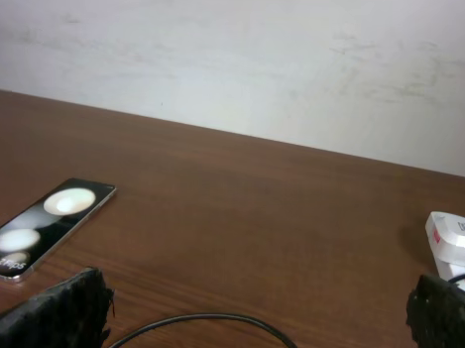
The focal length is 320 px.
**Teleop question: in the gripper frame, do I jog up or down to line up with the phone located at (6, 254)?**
down

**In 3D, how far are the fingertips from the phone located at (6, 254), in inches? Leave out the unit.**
13.1

